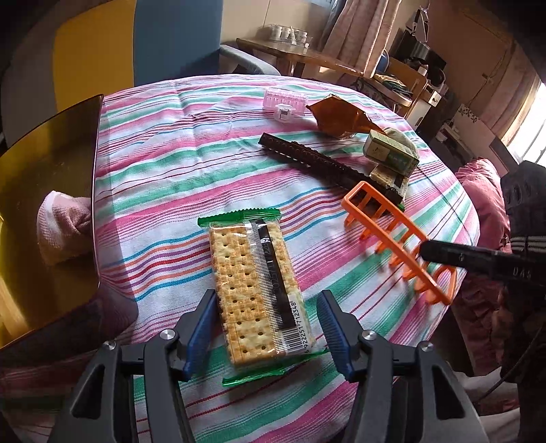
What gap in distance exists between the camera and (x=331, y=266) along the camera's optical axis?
0.494ft

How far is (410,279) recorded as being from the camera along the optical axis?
158mm

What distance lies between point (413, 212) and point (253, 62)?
63.0cm

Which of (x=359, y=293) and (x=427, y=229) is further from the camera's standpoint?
(x=427, y=229)

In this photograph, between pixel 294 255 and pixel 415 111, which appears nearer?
pixel 294 255

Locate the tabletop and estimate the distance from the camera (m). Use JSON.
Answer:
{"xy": [163, 163], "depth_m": 0.179}

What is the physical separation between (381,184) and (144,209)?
9.26 inches

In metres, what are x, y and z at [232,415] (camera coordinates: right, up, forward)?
(-0.020, -0.100, 0.085)

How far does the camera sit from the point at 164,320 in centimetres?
10.7

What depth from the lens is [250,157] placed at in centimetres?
20.4

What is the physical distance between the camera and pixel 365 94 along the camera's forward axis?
119.5 centimetres

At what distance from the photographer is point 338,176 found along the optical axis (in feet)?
0.642

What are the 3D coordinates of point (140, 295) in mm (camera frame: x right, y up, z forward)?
(-82, -37, 113)

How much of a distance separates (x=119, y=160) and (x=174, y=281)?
0.506 feet

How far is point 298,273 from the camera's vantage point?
0.469ft

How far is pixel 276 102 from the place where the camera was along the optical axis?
0.253 m

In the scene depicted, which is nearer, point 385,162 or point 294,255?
point 294,255

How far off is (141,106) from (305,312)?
346mm
